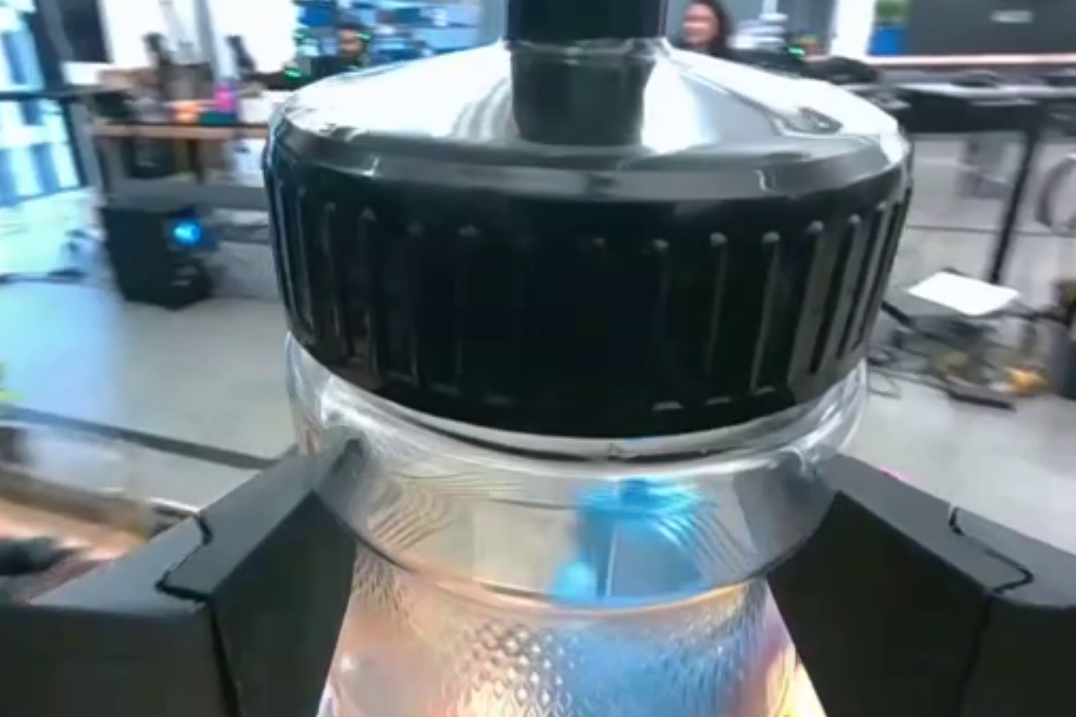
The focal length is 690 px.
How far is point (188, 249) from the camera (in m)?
3.410
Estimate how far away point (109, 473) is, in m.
0.458
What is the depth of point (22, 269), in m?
3.863
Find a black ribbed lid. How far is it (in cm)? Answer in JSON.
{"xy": [587, 209], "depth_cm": 5.0}
